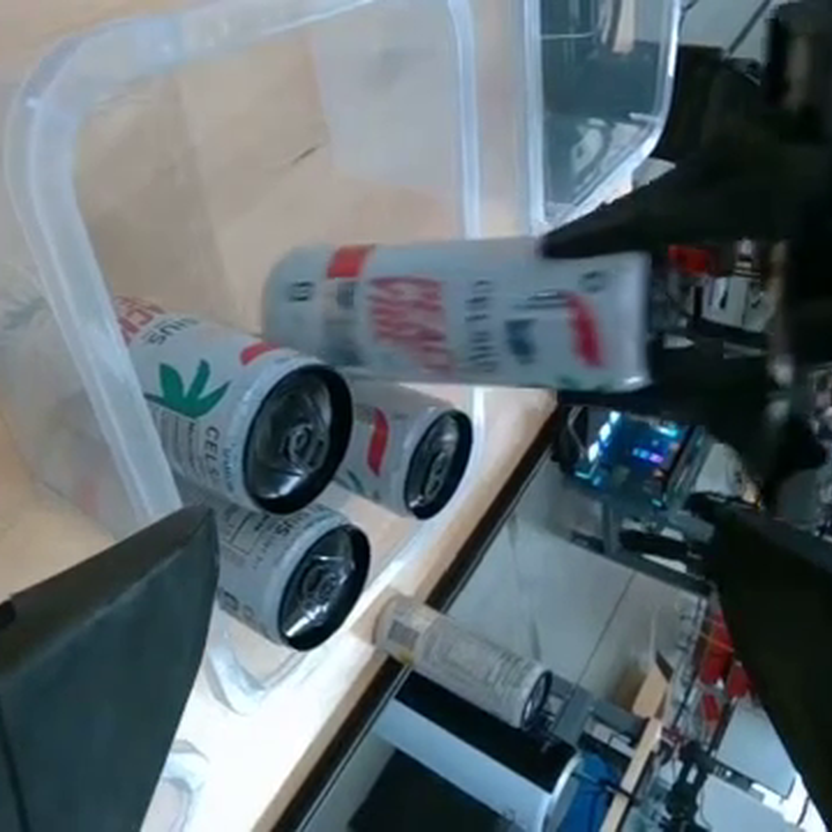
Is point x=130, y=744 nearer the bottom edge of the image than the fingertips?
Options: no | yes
yes
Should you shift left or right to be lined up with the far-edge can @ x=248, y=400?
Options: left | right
left
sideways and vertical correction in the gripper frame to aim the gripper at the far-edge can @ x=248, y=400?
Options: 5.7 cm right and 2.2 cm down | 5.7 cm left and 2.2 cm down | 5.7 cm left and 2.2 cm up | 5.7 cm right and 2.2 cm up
5.7 cm left and 2.2 cm down
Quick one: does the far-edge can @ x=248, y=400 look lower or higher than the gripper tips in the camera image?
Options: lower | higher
higher
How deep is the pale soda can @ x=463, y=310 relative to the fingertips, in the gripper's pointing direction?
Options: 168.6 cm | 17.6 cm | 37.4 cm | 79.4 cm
17.6 cm
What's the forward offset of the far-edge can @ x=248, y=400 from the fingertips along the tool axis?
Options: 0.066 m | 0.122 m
0.122 m
